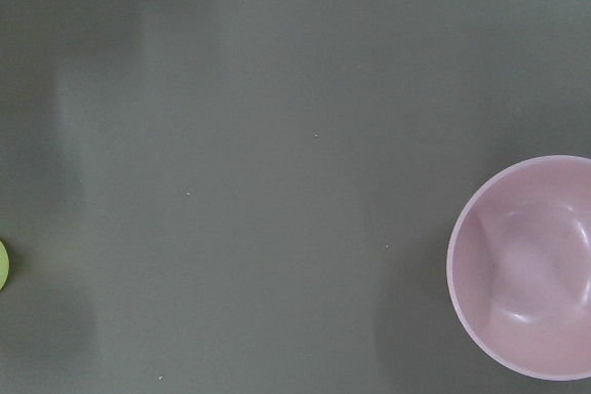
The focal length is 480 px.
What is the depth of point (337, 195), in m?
0.336
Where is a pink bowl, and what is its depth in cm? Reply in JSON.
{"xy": [555, 268], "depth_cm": 32.8}
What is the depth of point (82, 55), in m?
0.337
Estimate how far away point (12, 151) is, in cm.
33.6
